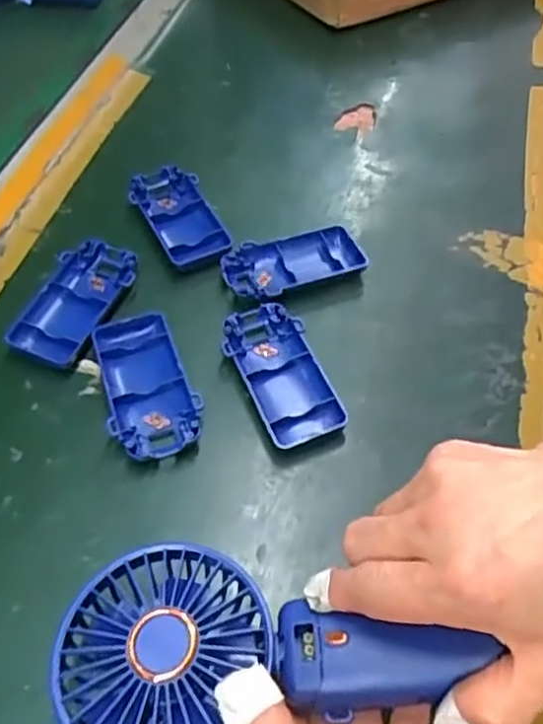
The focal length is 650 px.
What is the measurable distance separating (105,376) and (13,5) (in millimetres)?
525

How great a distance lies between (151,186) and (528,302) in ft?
0.934

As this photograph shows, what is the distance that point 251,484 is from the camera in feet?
1.183

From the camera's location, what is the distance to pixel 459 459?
25.7 cm

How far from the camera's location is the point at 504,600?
22.6 cm

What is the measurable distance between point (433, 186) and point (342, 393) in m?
0.218

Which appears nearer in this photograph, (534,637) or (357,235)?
(534,637)

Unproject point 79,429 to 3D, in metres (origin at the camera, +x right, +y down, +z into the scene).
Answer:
(-0.109, 0.037, 0.376)

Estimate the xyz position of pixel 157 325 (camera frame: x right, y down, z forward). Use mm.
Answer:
(-70, -23, 402)

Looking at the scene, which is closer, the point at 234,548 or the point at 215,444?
the point at 234,548

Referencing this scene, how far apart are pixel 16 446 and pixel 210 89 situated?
1.183ft

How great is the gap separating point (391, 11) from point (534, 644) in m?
0.635

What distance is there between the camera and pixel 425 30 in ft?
2.252

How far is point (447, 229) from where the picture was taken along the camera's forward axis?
0.479 metres

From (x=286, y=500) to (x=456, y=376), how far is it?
0.432 feet

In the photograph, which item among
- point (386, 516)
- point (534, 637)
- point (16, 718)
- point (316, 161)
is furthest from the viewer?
point (316, 161)

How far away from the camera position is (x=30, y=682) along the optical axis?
306 mm

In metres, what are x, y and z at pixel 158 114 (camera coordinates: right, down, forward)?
(-0.096, -0.209, 0.536)

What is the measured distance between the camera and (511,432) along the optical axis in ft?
1.267

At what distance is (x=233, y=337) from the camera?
40.3 cm

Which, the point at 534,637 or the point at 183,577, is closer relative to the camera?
the point at 534,637

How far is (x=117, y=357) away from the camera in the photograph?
1.294 ft

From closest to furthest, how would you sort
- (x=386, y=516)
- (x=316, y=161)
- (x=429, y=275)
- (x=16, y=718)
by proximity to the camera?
(x=386, y=516) < (x=16, y=718) < (x=429, y=275) < (x=316, y=161)
